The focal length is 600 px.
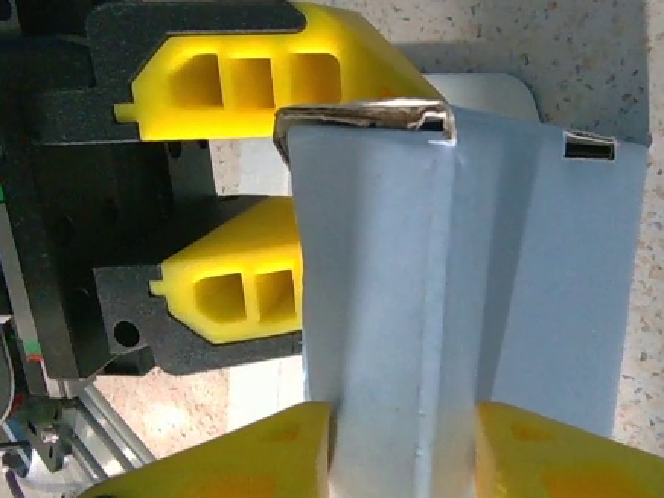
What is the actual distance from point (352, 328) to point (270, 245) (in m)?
0.046

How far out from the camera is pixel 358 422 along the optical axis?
90 millimetres

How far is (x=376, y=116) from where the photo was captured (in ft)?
0.269

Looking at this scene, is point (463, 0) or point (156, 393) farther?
point (156, 393)

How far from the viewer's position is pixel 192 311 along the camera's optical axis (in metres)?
0.129

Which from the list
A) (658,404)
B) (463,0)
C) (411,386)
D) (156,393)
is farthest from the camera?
(156,393)

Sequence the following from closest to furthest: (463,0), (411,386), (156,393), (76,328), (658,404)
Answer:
(411,386) → (76,328) → (658,404) → (463,0) → (156,393)

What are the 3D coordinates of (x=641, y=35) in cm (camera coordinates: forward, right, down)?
(17.0, 9.5, -6.5)

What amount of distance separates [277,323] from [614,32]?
0.138m

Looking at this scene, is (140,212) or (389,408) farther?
(140,212)

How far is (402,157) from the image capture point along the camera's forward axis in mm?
79

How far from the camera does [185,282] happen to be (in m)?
0.127

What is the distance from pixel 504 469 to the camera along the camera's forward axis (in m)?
0.069

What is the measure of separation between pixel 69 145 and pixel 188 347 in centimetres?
4.9

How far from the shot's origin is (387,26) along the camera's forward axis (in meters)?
0.238

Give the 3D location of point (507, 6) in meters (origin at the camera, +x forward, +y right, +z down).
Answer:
(0.200, 0.062, -0.085)

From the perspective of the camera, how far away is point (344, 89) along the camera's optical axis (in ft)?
0.385

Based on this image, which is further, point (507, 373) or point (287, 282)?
point (287, 282)

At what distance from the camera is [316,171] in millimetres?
89

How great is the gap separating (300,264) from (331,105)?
0.049 m

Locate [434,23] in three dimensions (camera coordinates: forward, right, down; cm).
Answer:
(22.2, 3.9, -8.7)

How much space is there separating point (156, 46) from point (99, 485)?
76 millimetres

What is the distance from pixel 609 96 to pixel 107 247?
15.2cm
